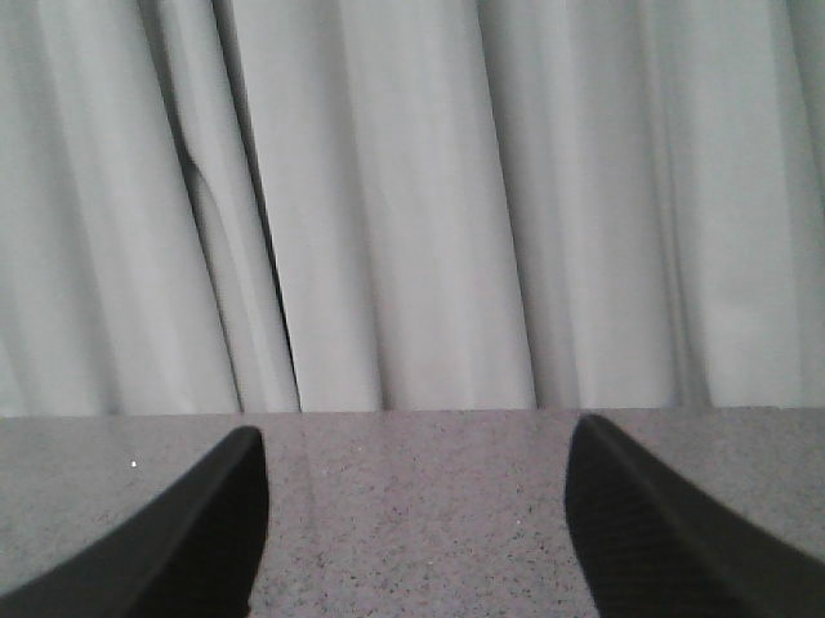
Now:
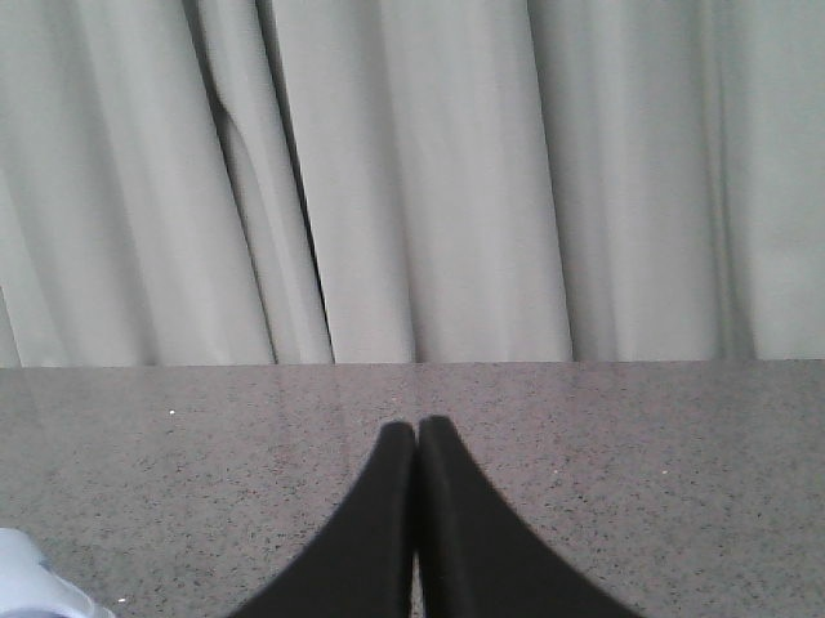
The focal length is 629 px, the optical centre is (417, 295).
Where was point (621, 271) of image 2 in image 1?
[581, 320]
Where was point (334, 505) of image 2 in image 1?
[297, 559]
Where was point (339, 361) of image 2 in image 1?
[306, 409]
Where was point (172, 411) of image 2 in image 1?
[133, 462]
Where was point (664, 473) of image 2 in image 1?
hidden
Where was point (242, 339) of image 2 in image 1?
[208, 387]
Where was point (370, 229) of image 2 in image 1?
[338, 278]
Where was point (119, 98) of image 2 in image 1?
[89, 148]
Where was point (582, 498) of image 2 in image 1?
[543, 549]
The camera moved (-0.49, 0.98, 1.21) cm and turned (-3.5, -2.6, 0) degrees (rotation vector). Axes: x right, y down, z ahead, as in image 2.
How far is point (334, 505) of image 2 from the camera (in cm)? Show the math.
Same point in image 1: (297, 559)
Lens distortion: small
Without the rotation = (297, 559) rotated by (3.5, 2.6, 0) degrees = (329, 513)
Shift in y = 513 − 505 = 8 px, too small to triangulate
Estimated depth ≈ 44.9 cm
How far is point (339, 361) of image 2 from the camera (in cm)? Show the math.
Same point in image 1: (306, 409)
Lens distortion: small
Without the rotation = (306, 409) rotated by (3.5, 2.6, 0) degrees = (336, 369)
Shift in y = 369 − 361 = 8 px, too small to triangulate
Estimated depth ≈ 70.9 cm
